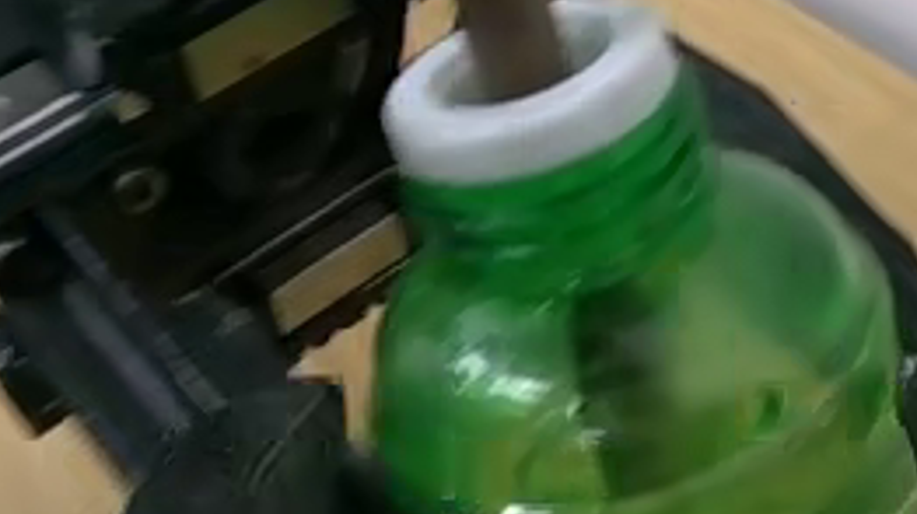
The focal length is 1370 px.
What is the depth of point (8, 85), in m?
0.133
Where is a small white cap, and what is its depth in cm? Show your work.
Location: (453, 134)
Opposite edges: (389, 142), (670, 45)
Size in pixels = √((670 − 389)² + (142 − 45)²) = 297 px
Actual size ≈ 2.2 cm
Distance from the camera = focal length × actual size / size in pixels = 1370 × 2.2 / 297 = 10.1 cm
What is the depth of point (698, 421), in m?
0.103
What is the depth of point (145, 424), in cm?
12.5
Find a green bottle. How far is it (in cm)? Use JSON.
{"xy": [638, 344], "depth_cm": 10.4}
